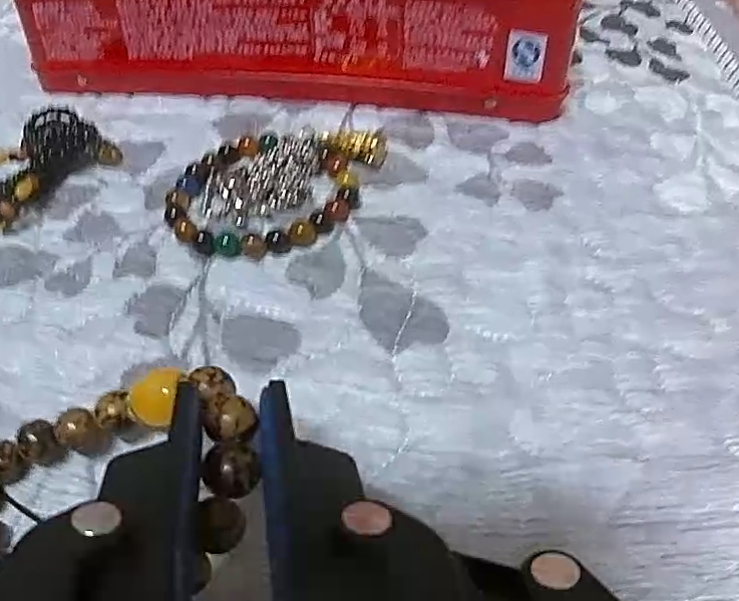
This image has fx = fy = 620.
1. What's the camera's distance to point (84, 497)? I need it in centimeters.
Roughly 13 cm.
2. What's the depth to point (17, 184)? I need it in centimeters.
Roughly 19 cm.
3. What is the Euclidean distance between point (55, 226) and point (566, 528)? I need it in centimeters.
Roughly 19 cm.
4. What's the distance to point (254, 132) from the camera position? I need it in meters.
Roughly 0.23 m.
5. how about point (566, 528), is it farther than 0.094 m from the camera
Yes.
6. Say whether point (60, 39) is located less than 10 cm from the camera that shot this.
No.
